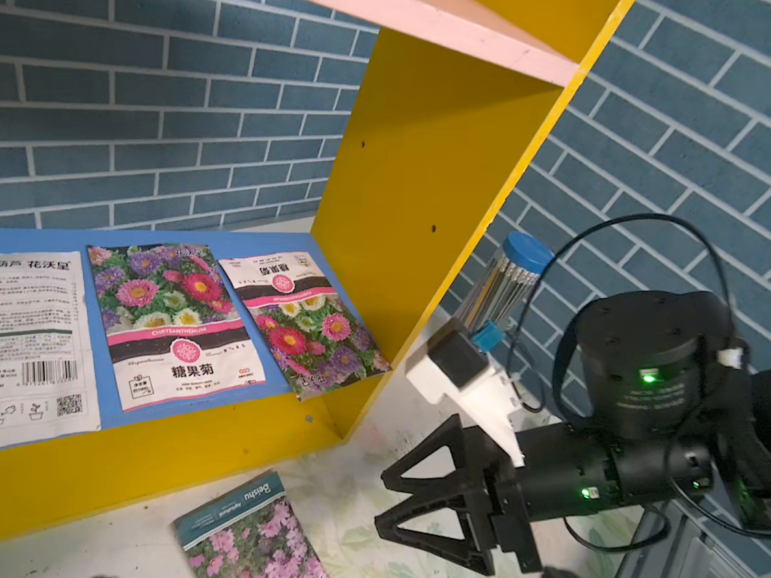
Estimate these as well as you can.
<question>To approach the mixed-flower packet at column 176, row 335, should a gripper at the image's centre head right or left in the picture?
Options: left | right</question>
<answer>left</answer>
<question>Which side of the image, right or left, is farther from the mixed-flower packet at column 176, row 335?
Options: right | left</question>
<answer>right</answer>
